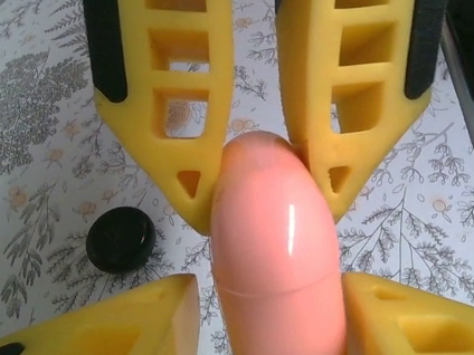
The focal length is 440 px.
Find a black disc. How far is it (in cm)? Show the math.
Pixel: (122, 236)
Edges: (86, 240), (154, 240)
Size in the image = 154 − 86 = 68 px
Physical size ≈ 4.9 cm
Distance = focal length × physical size ÷ size in the image = 440 × 4.9 ÷ 68 = 31.7 cm
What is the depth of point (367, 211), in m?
0.321
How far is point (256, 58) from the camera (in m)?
0.429
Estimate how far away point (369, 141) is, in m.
0.089
